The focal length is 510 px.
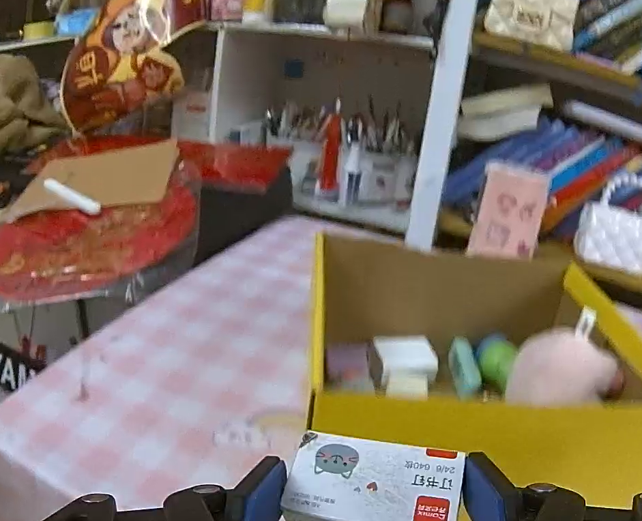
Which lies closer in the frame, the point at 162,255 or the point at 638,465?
the point at 638,465

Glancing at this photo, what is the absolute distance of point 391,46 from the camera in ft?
3.13

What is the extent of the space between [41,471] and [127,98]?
28.27 inches

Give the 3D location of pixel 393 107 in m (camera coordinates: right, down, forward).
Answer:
(0.135, -0.304, 0.966)

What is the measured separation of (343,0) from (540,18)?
0.26 meters

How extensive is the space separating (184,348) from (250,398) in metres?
0.09

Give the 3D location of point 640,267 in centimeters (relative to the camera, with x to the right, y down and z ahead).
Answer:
(46.7, -0.4, 64.7)

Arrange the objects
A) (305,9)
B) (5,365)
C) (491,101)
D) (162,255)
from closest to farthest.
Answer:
(162,255) → (491,101) → (305,9) → (5,365)

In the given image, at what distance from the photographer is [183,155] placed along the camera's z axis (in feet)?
2.68

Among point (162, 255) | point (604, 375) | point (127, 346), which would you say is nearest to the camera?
point (604, 375)

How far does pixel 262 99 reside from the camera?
1.00 m

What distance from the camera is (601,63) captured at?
1.918ft

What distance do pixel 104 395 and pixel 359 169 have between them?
57.9 cm

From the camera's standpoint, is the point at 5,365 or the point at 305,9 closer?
the point at 305,9

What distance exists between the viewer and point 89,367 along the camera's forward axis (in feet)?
1.33

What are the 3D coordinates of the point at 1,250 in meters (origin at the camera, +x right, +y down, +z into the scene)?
(-0.437, -0.031, 0.598)

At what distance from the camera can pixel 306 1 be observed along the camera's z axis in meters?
0.80

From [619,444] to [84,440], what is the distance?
35.7cm

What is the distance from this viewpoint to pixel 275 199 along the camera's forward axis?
0.79m

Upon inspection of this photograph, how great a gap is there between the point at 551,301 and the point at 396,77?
662 mm

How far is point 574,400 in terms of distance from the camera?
31.0cm

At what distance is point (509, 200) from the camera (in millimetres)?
569

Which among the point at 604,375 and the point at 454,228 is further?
the point at 454,228
